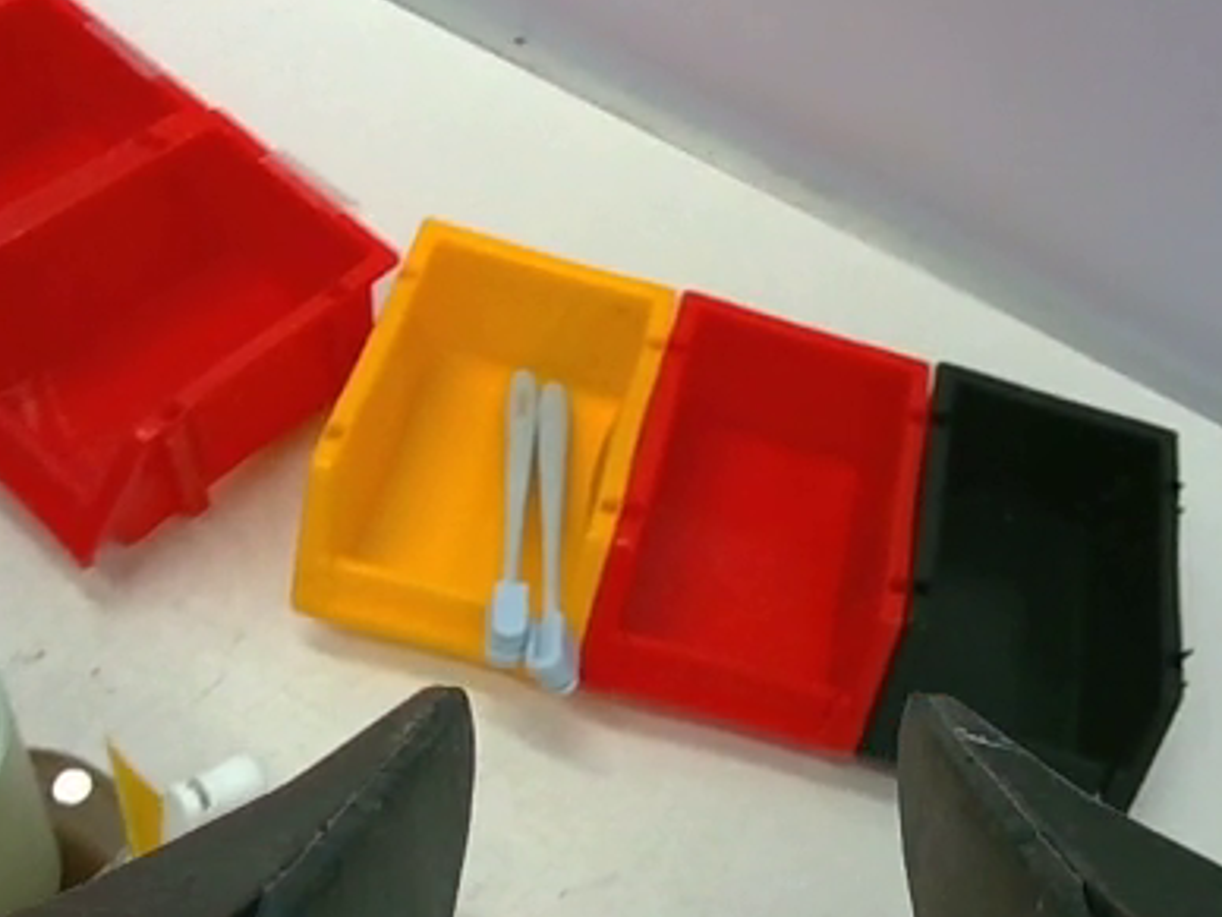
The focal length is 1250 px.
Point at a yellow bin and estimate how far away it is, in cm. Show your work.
Position in the image: (401, 534)
Opposite edges: (420, 644), (533, 254)
Span in pixels = sqrt((533 - 420)^2 + (644 - 254)^2) = 406 px
Real span: about 18.1 cm
Distance = focal length * real span / span in pixels = 1250 * 18.1 / 406 = 55.7 cm
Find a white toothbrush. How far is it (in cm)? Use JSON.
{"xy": [511, 597], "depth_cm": 48.4}
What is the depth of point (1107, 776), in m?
0.525
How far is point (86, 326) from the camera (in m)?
0.565
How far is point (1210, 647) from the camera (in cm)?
61.7
